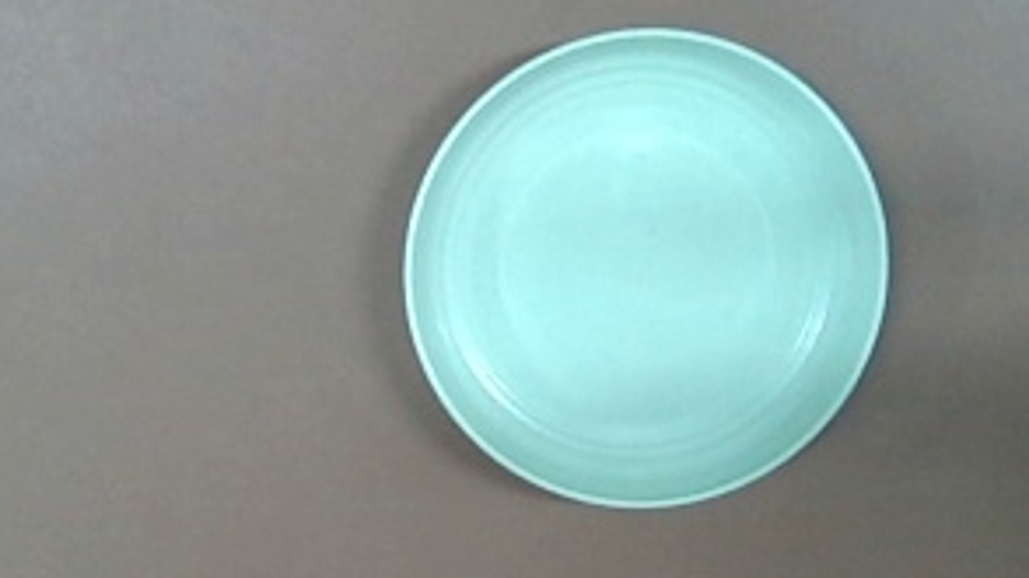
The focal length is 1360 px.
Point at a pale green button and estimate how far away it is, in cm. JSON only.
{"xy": [649, 229], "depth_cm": 53.4}
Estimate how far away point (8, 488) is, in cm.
56.1
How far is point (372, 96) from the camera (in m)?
0.535
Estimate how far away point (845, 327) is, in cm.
52.2
